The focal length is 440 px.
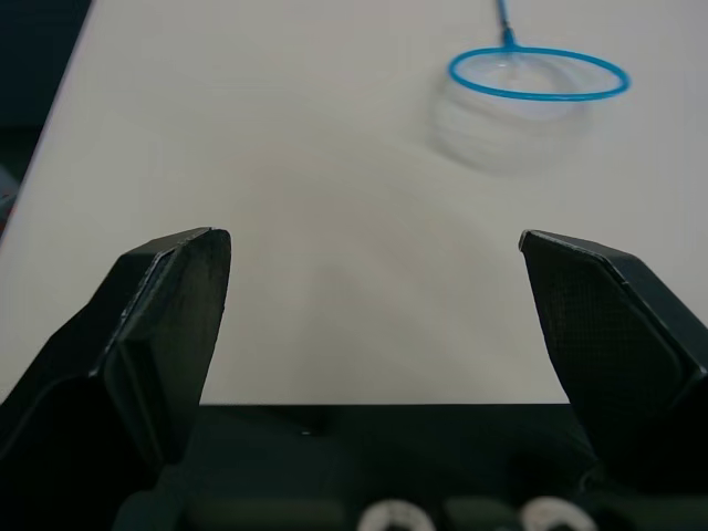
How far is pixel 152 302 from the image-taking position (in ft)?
0.201

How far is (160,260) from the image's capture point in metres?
0.068

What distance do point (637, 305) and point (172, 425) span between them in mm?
71

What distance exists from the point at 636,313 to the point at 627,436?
0.74 inches

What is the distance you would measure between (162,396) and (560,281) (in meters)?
0.071

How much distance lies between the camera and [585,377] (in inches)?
2.91

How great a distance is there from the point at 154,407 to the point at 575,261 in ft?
0.236

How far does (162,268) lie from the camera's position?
67 mm

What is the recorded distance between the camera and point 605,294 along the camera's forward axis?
6.8cm

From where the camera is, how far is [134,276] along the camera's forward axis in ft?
0.211

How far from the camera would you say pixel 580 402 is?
0.075 metres

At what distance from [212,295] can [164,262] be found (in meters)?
0.020

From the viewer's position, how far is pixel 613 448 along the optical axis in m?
0.067

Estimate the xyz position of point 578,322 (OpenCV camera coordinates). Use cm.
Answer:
(4.0, 1.0, 7.6)

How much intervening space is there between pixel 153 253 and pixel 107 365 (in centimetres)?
2.0

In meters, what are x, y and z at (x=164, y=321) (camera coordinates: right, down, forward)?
(-0.027, 0.008, 0.062)

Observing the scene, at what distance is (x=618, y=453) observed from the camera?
0.215 ft

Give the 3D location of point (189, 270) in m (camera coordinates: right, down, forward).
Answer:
(-0.027, 0.001, 0.071)
